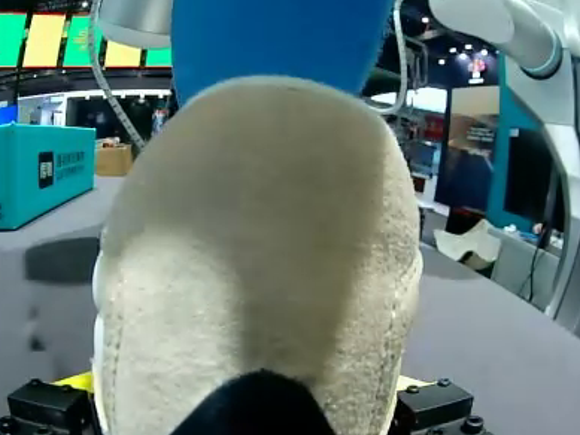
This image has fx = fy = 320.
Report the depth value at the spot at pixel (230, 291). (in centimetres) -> 4.9
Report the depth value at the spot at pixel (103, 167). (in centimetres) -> 267.3
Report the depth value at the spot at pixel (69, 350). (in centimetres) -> 13.0
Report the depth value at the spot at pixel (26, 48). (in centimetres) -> 335.5
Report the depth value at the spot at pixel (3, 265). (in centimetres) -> 20.1
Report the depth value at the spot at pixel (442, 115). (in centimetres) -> 389.4
